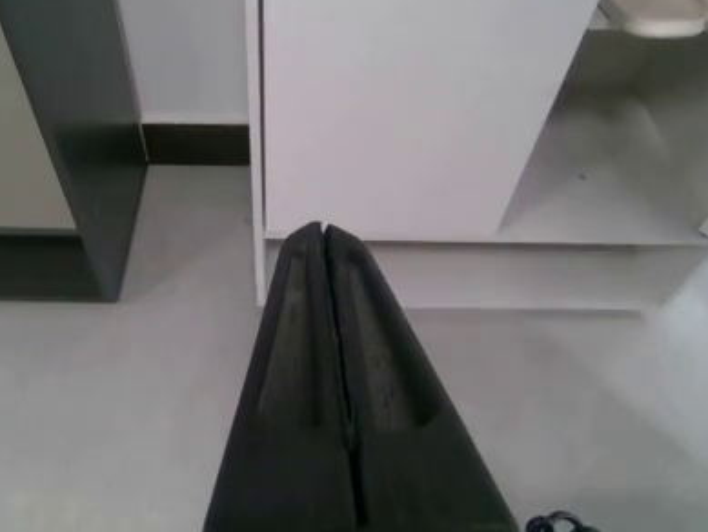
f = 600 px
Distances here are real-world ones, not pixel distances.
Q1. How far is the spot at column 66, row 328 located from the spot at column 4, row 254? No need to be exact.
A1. The spot at column 66, row 328 and the spot at column 4, row 254 sit about 13 cm from each other.

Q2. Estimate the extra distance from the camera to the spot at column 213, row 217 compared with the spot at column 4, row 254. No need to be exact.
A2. The difference in camera distance, the spot at column 213, row 217 minus the spot at column 4, row 254, is 14 cm.

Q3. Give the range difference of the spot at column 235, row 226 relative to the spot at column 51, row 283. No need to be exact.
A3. Taking the spot at column 51, row 283 as the reference, the spot at column 235, row 226 is farther away by 14 cm.

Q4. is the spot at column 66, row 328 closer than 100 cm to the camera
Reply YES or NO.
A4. YES.

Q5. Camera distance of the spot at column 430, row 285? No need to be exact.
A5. The estimated depth of the spot at column 430, row 285 from the camera is 84 cm.

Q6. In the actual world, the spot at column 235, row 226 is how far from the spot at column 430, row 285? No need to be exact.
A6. As the crow flies, the spot at column 235, row 226 to the spot at column 430, row 285 is 30 cm.

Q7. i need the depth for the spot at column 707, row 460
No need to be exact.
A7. Relative to the camera, the spot at column 707, row 460 sits at a depth of 78 cm.

